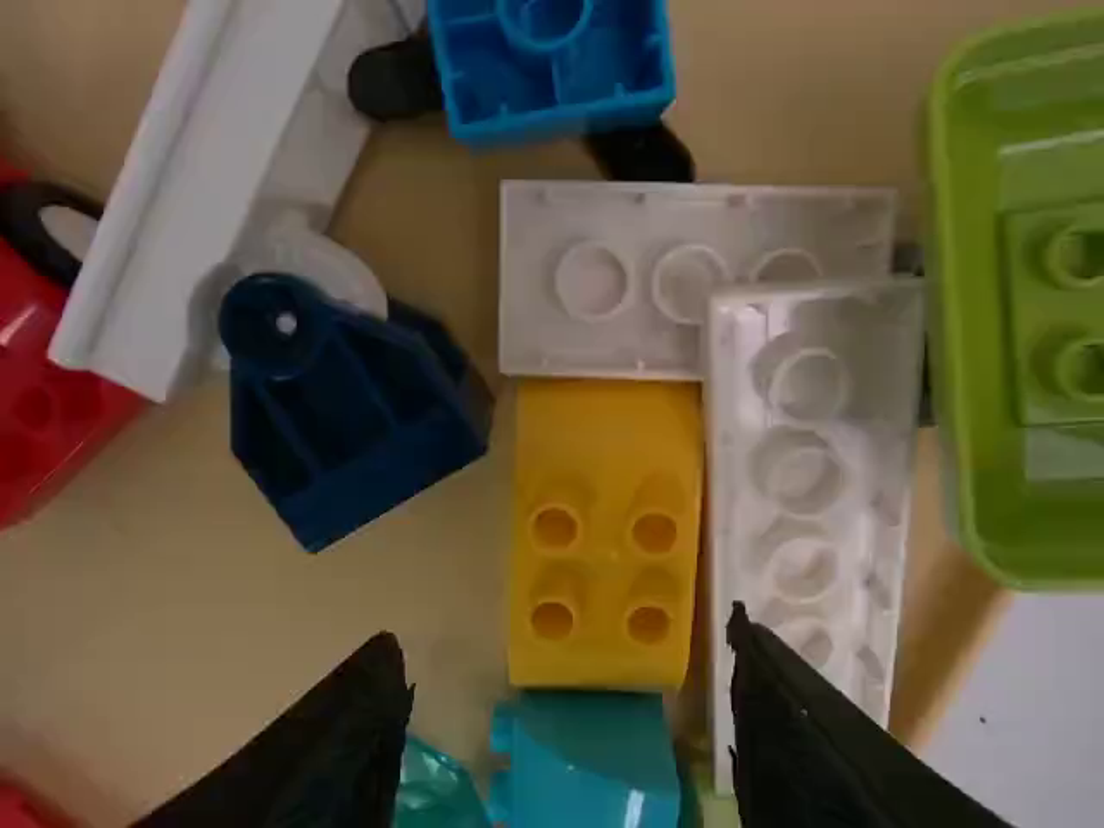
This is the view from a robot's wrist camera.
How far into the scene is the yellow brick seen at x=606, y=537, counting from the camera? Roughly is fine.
11 centimetres

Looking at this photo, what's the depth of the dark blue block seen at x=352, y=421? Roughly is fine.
10 centimetres

